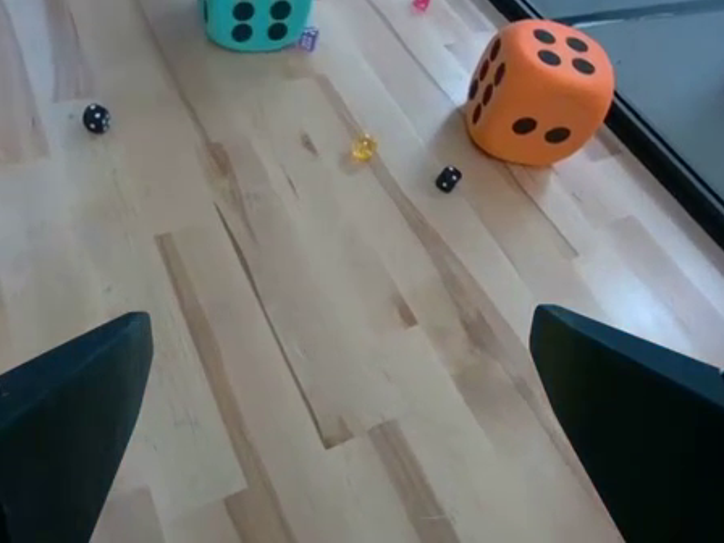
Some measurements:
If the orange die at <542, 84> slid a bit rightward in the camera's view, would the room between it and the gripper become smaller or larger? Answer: Larger
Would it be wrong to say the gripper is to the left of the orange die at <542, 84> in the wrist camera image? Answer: No
